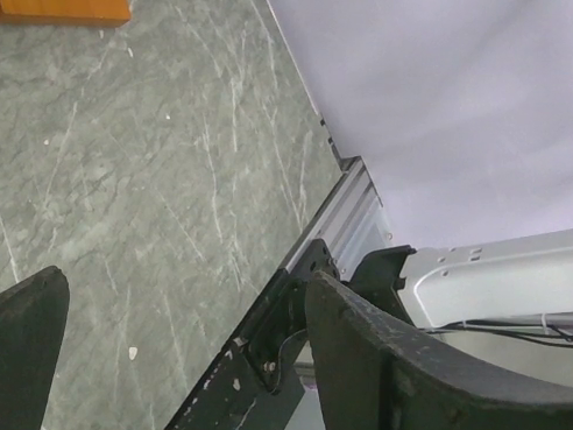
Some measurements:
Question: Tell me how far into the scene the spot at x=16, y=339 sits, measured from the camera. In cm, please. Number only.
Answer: 10.0

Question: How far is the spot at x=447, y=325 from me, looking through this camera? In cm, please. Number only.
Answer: 47.9

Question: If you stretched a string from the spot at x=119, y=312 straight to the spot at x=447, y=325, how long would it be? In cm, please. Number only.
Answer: 29.2

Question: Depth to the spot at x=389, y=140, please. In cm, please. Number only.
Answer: 75.1

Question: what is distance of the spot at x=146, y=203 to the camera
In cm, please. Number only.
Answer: 43.2

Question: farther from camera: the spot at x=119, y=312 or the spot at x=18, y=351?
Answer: spot at x=119, y=312

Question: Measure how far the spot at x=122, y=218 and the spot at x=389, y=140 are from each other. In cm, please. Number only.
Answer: 45.7

